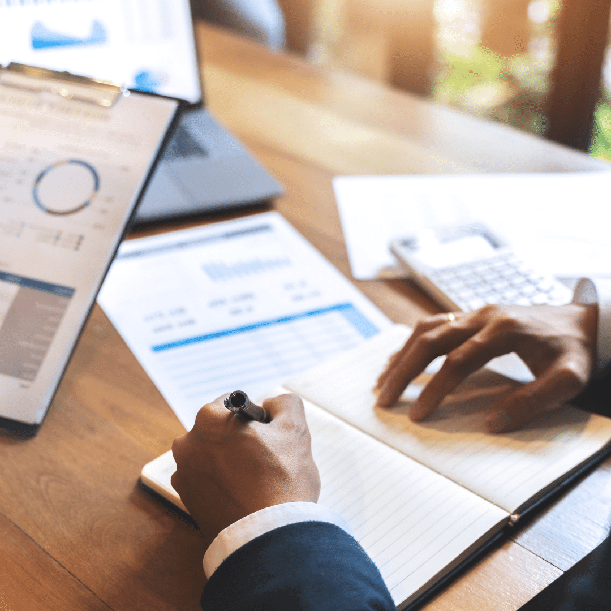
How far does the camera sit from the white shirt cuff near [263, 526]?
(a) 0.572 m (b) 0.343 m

(a) 0.572 m

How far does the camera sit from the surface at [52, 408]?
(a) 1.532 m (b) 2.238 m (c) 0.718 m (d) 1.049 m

(c) 0.718 m

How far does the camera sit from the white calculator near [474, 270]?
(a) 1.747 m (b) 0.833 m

(b) 0.833 m

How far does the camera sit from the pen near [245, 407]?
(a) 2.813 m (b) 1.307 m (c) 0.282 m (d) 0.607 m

(d) 0.607 m

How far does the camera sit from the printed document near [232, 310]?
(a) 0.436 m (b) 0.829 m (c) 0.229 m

(b) 0.829 m

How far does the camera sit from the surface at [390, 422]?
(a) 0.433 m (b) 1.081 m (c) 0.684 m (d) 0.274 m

(c) 0.684 m

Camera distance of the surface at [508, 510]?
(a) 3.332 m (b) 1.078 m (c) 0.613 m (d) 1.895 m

(c) 0.613 m

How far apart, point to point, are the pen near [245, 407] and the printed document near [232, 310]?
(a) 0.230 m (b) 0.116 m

(a) 0.230 m

